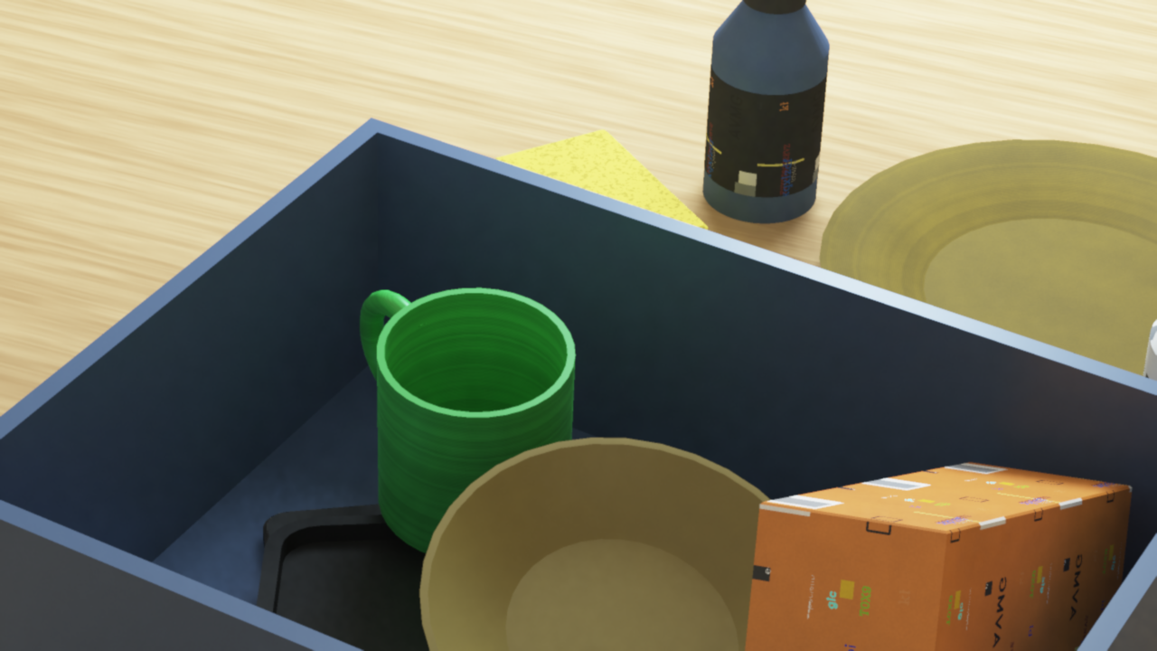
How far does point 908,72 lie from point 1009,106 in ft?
0.189

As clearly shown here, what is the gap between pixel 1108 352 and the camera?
4.627 ft

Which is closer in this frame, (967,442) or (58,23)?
(967,442)

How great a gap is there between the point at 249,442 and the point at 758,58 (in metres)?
0.314

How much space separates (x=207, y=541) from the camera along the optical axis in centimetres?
128.1

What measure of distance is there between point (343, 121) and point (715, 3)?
0.232m

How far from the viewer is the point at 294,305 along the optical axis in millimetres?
1307

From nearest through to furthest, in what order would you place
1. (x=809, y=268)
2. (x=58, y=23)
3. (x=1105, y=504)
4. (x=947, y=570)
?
(x=947, y=570), (x=1105, y=504), (x=809, y=268), (x=58, y=23)

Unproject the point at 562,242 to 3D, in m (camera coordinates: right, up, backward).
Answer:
(-0.007, 0.035, -1.302)

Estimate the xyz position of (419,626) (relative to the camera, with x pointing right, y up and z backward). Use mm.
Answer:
(-61, -116, -1207)

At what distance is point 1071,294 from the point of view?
1448 millimetres

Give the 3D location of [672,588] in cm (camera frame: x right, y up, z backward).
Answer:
(3.5, -9.8, -116.3)

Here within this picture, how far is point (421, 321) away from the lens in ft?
4.087

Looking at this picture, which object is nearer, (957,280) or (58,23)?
(957,280)

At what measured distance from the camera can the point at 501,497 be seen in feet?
3.799

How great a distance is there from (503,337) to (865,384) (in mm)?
147

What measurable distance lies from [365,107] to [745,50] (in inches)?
8.74

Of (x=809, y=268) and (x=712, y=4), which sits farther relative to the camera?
(x=712, y=4)

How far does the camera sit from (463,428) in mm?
1193

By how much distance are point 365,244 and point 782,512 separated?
359 mm

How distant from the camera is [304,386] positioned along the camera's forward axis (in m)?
1.338

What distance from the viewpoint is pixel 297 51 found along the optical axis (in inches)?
63.58

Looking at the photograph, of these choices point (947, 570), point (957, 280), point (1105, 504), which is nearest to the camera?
point (947, 570)
